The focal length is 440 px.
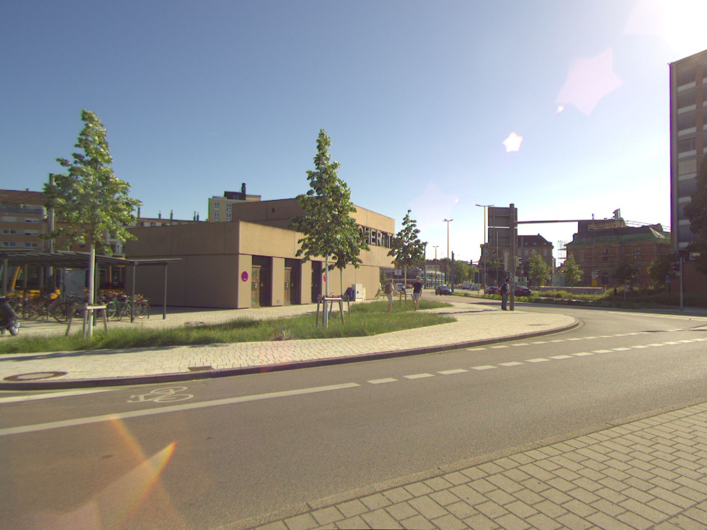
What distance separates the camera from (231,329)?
13301 mm

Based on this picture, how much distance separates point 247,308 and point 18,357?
13.6 metres

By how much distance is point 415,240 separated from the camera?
26436 millimetres

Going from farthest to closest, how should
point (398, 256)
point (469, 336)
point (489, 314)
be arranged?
point (398, 256) → point (489, 314) → point (469, 336)

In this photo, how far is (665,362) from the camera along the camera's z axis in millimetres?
7301

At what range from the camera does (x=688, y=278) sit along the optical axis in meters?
58.1

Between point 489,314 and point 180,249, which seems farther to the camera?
point 180,249

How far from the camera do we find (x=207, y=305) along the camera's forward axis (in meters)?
24.0

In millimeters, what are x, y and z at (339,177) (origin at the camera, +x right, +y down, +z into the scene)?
(-431, -2697, 13976)

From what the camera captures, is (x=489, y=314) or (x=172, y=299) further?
(x=172, y=299)

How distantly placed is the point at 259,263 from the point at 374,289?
15428 millimetres

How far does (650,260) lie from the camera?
69.7m

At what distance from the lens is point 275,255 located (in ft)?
87.2

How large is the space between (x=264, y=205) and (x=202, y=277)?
10981 mm

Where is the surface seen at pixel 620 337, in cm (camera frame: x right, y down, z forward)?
(697, 182, 1099)

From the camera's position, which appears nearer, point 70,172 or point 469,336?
point 469,336

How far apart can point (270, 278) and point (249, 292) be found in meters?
1.65

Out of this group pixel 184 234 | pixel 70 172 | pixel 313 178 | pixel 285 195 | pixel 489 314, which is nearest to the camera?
pixel 70 172

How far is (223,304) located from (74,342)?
13219 millimetres

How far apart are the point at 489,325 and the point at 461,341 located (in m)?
3.85

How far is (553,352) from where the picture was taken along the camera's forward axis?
8507 millimetres

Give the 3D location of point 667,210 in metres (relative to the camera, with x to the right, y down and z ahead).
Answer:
(53.18, -8.98, 71.14)

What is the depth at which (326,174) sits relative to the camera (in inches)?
533
